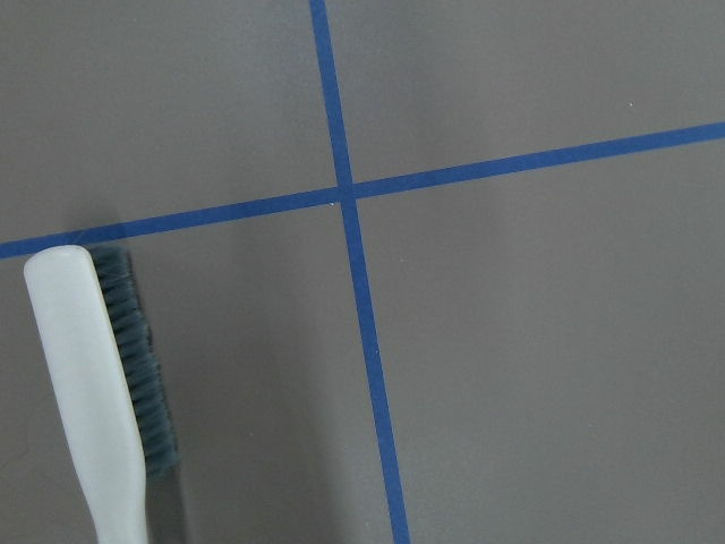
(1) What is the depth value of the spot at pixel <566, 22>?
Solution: 12.9 inches
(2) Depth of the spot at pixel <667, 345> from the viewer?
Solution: 12.7 inches
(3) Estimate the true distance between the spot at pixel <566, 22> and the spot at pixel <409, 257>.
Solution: 7.0 inches
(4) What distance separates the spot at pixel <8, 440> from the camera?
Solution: 13.2 inches
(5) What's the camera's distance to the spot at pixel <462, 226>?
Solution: 12.9 inches
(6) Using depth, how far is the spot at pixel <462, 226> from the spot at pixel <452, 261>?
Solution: 0.9 inches
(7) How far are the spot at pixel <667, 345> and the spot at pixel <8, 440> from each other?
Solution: 16.6 inches
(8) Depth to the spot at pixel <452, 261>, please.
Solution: 12.9 inches
